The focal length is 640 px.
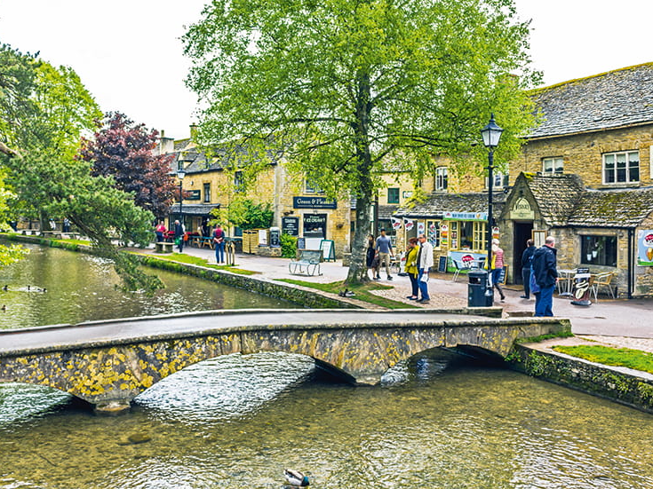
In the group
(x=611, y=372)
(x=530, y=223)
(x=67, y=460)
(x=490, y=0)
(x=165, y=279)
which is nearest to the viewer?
(x=67, y=460)

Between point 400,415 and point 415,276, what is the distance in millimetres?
8613

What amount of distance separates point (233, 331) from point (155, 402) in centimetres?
189

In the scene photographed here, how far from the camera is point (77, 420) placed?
10.6 m

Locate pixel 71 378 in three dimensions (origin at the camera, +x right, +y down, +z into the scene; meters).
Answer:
(-4.18, 2.20, 10.45)

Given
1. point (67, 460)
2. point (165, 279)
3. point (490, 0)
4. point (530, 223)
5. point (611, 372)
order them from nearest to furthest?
point (67, 460) < point (611, 372) < point (490, 0) < point (530, 223) < point (165, 279)

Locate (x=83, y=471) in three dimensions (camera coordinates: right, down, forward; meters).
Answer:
(-3.29, 3.08, 8.65)

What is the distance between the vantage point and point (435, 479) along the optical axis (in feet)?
28.4

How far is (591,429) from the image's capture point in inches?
413

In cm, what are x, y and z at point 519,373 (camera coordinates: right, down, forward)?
(414, 277, 1391)

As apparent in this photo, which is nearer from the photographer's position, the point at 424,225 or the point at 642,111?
the point at 642,111

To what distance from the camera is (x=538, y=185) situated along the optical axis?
2350 centimetres

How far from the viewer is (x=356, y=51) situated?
18554 millimetres

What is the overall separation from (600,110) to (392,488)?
20.8 metres

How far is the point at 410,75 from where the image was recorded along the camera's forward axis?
19418 millimetres

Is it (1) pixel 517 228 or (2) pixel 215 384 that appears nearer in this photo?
(2) pixel 215 384

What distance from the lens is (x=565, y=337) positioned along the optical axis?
14.5 m

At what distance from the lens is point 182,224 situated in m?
46.2

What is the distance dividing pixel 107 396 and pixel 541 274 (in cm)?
1044

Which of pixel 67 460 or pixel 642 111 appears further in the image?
pixel 642 111

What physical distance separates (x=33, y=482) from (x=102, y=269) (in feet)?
89.9

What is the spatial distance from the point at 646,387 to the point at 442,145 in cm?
1120

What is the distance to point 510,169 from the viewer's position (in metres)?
27.9
